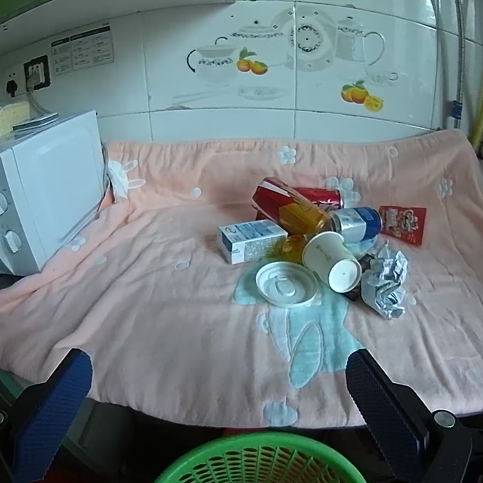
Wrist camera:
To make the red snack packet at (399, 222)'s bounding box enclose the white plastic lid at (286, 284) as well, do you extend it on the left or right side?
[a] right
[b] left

b

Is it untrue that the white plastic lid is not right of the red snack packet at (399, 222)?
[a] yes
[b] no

b

